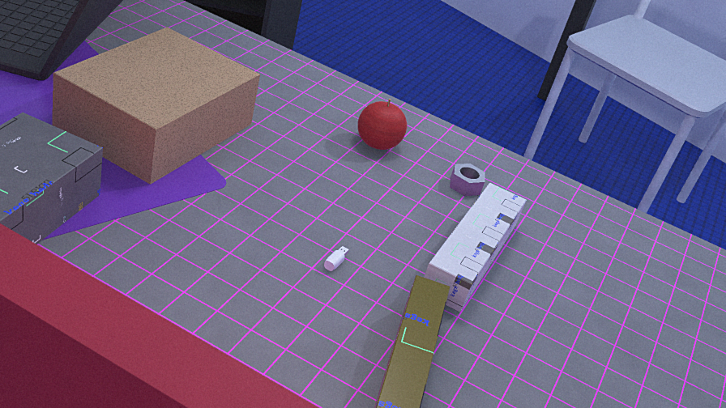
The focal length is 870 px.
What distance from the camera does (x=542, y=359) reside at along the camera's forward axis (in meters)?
0.85

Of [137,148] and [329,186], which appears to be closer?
[137,148]

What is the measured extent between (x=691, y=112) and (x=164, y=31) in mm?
1613

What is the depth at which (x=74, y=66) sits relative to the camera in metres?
0.94

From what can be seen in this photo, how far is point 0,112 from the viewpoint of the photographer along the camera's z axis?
96.7 centimetres

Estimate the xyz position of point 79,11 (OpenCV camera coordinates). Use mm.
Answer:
(-319, -217, 974)

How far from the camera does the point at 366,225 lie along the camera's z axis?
956 millimetres

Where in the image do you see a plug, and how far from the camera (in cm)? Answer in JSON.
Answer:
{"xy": [335, 258], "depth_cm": 87.9}

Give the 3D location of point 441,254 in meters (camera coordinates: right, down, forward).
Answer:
(0.079, 0.051, 0.879)

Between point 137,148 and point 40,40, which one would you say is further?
point 40,40

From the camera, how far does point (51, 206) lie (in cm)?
81.0

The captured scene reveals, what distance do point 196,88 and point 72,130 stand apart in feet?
0.47

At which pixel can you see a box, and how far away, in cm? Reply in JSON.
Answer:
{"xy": [155, 102], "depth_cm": 92.2}

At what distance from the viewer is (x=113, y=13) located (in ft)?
3.98

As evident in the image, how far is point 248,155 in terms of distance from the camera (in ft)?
3.32

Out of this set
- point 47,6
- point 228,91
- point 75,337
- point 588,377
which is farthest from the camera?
point 47,6

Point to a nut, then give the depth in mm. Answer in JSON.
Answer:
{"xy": [467, 180], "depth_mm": 1040}

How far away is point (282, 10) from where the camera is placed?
237.8cm

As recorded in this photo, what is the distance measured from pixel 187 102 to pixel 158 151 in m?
0.07

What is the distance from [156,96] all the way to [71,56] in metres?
0.23
